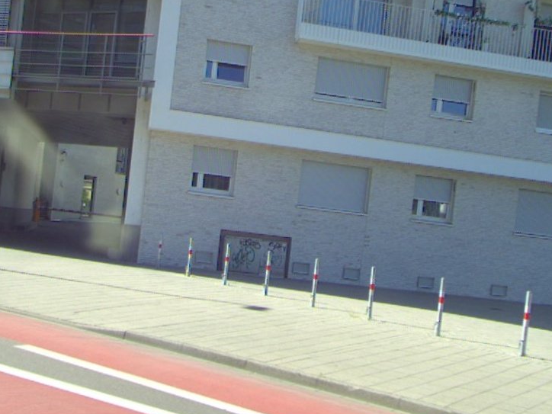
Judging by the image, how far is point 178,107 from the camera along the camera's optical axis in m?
21.9

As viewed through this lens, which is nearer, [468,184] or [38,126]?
[468,184]

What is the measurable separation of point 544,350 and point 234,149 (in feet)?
39.2

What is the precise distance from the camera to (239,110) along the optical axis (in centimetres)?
2231

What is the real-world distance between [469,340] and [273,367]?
5349mm

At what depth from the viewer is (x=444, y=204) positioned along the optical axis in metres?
25.0

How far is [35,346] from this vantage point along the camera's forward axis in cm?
864

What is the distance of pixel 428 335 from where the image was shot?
13015mm

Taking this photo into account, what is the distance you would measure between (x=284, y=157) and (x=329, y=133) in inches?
60.0

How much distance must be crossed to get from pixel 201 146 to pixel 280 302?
8.17 metres

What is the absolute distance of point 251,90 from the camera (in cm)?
2239

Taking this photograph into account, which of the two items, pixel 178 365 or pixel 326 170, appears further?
pixel 326 170

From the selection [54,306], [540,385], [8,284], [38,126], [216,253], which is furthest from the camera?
[38,126]

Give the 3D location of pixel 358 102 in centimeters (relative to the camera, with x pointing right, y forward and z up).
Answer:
(245, 2339, 303)

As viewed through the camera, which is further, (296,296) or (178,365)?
(296,296)

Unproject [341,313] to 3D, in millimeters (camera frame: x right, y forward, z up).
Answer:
(1276, 14964, -2031)

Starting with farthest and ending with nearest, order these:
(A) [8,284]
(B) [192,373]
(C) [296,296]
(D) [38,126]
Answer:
(D) [38,126]
(C) [296,296]
(A) [8,284]
(B) [192,373]

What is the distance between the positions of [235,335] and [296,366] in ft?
6.18

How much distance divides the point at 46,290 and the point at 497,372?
8.05 meters

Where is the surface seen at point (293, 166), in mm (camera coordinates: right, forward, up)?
(498, 23213, 1182)

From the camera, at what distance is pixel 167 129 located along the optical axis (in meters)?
21.7

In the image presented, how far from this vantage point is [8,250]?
832 inches

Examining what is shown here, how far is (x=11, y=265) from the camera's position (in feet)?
55.9
